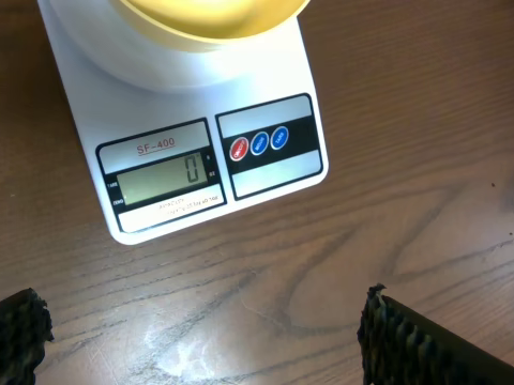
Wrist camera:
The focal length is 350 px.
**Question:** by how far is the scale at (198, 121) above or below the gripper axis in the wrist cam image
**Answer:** 1.9 centimeters up

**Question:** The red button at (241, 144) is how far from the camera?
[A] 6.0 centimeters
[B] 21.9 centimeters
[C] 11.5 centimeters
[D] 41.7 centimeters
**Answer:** [B] 21.9 centimeters

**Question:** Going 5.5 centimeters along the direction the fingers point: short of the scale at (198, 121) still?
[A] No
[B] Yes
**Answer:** [B] Yes

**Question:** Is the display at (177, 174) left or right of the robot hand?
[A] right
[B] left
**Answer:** [B] left

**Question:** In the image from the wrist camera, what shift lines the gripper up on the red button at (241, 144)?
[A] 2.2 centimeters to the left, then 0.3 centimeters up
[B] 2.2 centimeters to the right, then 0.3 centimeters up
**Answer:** [B] 2.2 centimeters to the right, then 0.3 centimeters up

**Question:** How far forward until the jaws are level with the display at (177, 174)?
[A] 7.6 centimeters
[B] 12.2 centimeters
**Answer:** [B] 12.2 centimeters

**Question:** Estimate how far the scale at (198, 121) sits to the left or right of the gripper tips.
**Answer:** 0.5 centimeters to the left

